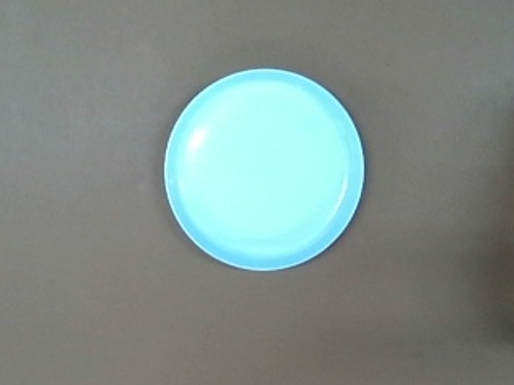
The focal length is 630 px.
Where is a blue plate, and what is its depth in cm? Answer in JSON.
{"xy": [266, 158], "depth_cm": 59.0}
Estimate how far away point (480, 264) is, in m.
0.61
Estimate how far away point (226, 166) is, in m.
0.59
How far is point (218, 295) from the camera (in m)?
0.62
